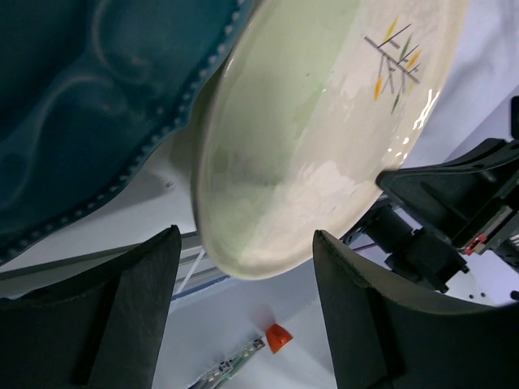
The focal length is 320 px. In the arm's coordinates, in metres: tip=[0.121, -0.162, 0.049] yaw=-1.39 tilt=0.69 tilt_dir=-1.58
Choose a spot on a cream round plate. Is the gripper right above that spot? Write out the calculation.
Cream round plate: at (330, 87)
Going straight down, the gripper lands at: (195, 174)
Error right in the picture ≈ 0.084 m
Error up in the picture ≈ 0.023 m
Picture right, in the arm's axes = (cos(yaw), sin(yaw)) = (cos(-1.39), sin(-1.39)) = (0.180, -0.984)
Picture up, in the arm's axes = (-sin(yaw), cos(yaw)) = (0.984, 0.180)
Move = error right × picture right + error up × picture up = 0.084 × (0.180, -0.984) + 0.023 × (0.984, 0.180) = (0.038, -0.079) m
Target = tip + move = (0.121, -0.162) + (0.038, -0.079) = (0.159, -0.241) m
Distance to move = √(0.038² + (-0.079)²) = 0.088 m
Lined up (within 0.02 m)? 0.088 ≥ 0.02, so no
